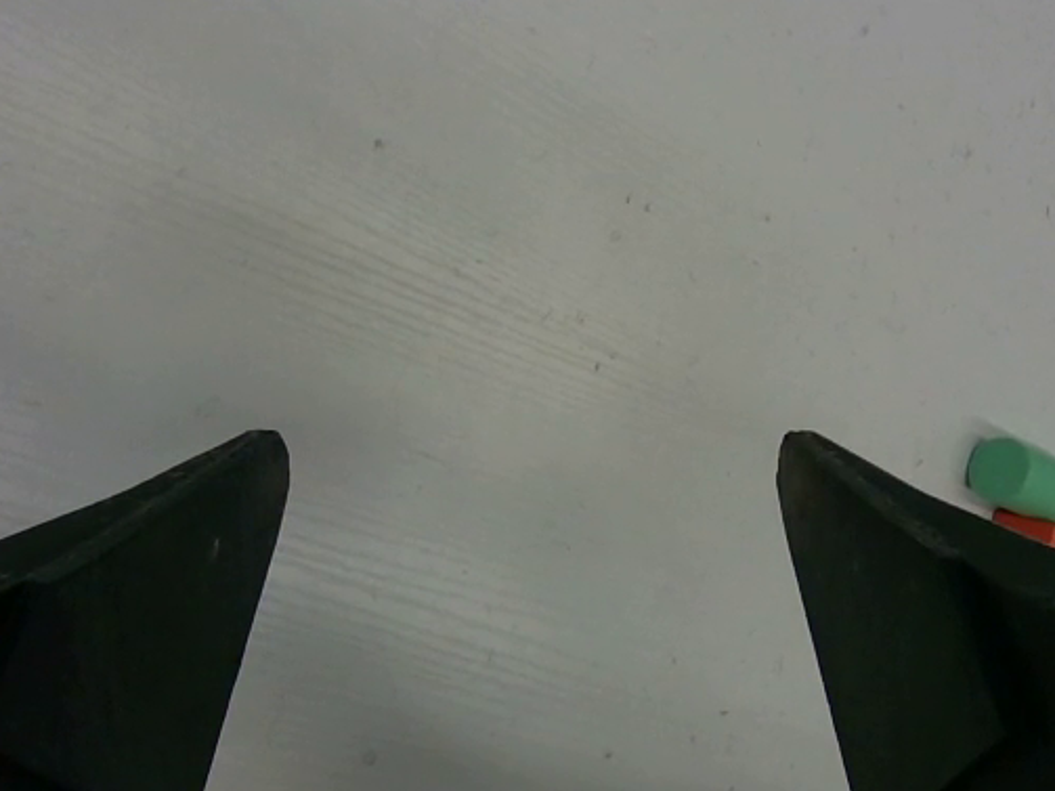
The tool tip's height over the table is 4.5 in.
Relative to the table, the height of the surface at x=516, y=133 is 0.0 in.
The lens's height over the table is 9.8 in.
